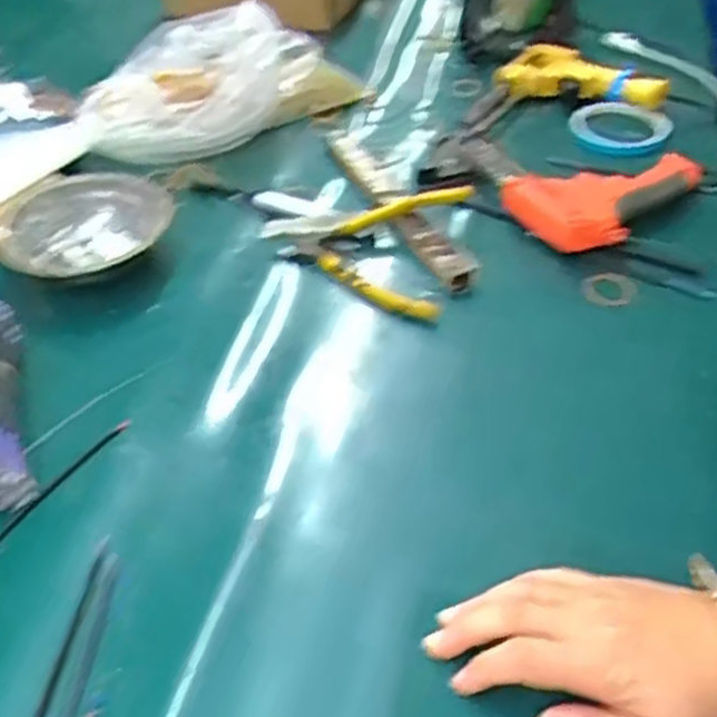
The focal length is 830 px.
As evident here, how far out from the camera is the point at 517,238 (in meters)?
0.662

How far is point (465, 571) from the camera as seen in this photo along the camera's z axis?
47.5cm

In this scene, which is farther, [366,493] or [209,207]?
[209,207]

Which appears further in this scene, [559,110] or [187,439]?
[559,110]

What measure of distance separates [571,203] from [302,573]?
362mm

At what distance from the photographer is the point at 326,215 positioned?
66.4 cm

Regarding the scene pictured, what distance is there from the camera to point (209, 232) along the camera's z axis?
0.666 meters

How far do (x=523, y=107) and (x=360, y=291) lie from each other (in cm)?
30.0

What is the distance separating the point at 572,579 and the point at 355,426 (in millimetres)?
168

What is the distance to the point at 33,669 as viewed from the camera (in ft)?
1.377

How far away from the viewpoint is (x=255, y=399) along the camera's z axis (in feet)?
1.781

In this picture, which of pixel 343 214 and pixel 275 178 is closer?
pixel 343 214

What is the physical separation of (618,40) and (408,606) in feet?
2.217

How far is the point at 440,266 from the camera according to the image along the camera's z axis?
0.627 meters

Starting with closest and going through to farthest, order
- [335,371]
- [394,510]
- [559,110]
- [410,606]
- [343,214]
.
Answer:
[410,606]
[394,510]
[335,371]
[343,214]
[559,110]

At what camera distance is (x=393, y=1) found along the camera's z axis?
3.346 feet

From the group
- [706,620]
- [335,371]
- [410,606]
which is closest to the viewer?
[706,620]

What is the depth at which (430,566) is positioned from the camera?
0.472m

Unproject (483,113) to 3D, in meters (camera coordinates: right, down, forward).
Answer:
(0.119, -0.234, 0.790)

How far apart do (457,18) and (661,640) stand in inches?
26.28

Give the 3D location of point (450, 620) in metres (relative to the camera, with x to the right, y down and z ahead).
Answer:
(0.047, 0.133, 0.424)

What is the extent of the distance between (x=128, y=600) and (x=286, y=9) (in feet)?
2.235

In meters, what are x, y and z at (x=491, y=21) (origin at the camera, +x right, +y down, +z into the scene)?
(0.135, -0.341, 0.839)
